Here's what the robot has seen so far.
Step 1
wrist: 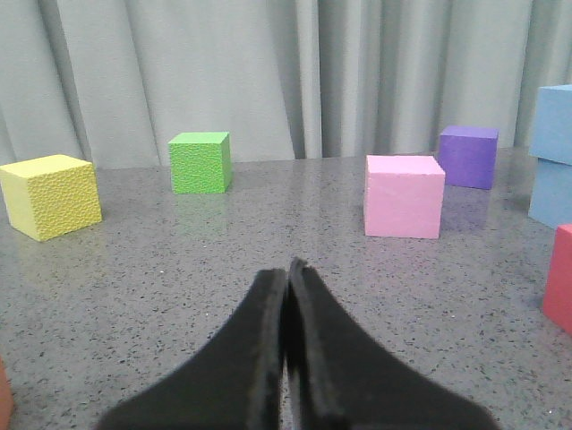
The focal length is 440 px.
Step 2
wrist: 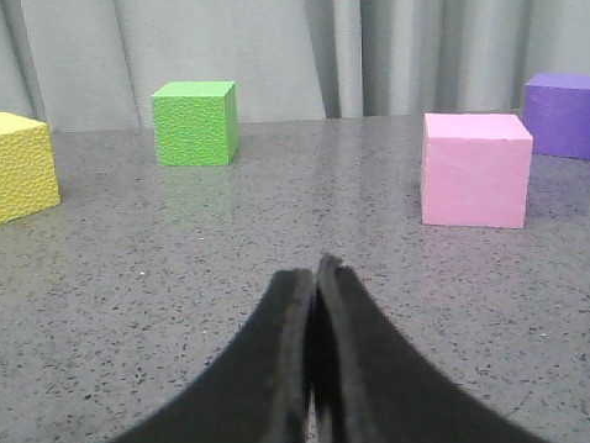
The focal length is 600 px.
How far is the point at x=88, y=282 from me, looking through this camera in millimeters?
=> 336
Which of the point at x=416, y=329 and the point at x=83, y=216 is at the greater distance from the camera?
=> point at x=83, y=216
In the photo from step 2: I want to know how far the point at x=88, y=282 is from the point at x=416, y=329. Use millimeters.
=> 176
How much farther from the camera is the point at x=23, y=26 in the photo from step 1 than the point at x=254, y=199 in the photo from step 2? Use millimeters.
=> 95
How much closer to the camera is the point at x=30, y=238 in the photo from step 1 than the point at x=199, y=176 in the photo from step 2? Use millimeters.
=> 86
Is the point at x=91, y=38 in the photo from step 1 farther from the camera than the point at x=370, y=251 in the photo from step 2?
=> Yes.
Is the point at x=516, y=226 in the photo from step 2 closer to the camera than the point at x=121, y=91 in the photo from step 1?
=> Yes.
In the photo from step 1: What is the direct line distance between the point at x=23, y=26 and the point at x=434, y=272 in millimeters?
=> 554
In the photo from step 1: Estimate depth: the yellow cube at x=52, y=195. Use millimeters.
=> 393
